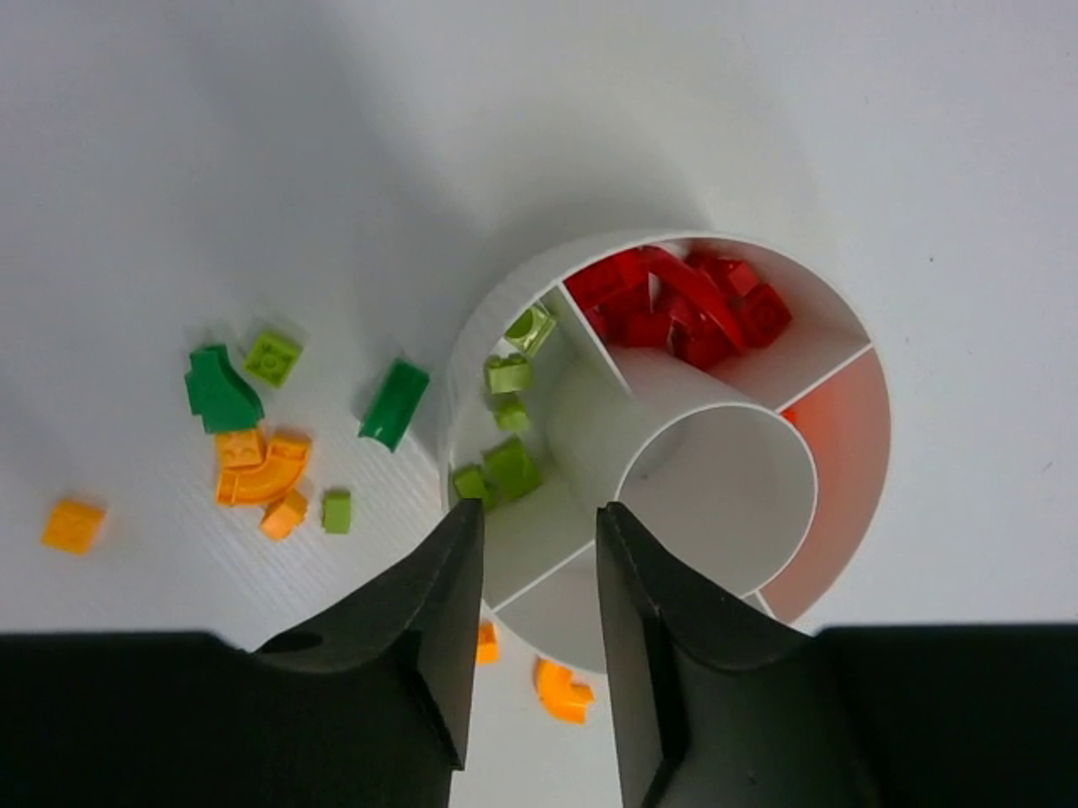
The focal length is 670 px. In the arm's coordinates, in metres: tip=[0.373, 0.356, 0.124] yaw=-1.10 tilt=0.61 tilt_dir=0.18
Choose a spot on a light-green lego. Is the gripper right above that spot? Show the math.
Light-green lego: at (507, 374)
Where the gripper would land: (484, 392)
Gap right in the image ≈ 0.009 m
Gap up in the image ≈ 0.008 m
Image right, in the arm's axes = (cos(yaw), sin(yaw)) = (cos(-1.10), sin(-1.10)) = (0.454, -0.891)
Image up, in the arm's axes = (-sin(yaw), cos(yaw)) = (0.891, 0.454)
Move = gap right × image right + gap up × image up = 0.009 × (0.454, -0.891) + 0.008 × (0.891, 0.454) = (0.011, -0.004) m
New position = tip + move = (0.373, 0.356) + (0.011, -0.004) = (0.384, 0.352) m
Distance to move = √(0.011² + (-0.004)²) = 0.012 m
Lined up (within 0.02 m)? 0.012 < 0.02, so yes
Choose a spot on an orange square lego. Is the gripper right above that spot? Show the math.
Orange square lego: at (73, 526)
Where the gripper would land: (484, 392)
Gap right in the image ≈ -0.160 m
Gap up in the image ≈ -0.051 m
Image right, in the arm's axes = (cos(yaw), sin(yaw)) = (cos(-1.10), sin(-1.10)) = (0.454, -0.891)
Image up, in the arm's axes = (-sin(yaw), cos(yaw)) = (0.891, 0.454)
Move = gap right × image right + gap up × image up = -0.160 × (0.454, -0.891) + (-0.051) × (0.891, 0.454) = (-0.118, 0.119) m
New position = tip + move = (0.373, 0.356) + (-0.118, 0.119) = (0.255, 0.475) m
Distance to move = √((-0.118)² + 0.119²) = 0.168 m
Lined up (within 0.02 m)? 0.168 ≥ 0.02, so no
